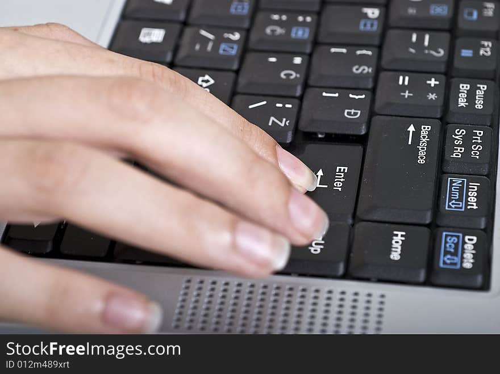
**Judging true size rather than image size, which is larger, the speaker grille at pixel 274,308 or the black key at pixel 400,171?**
the speaker grille

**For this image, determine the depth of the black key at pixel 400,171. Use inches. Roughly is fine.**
12 inches

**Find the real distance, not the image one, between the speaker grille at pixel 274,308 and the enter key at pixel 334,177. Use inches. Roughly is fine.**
2 inches

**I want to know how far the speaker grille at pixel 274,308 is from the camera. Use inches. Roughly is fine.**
11 inches

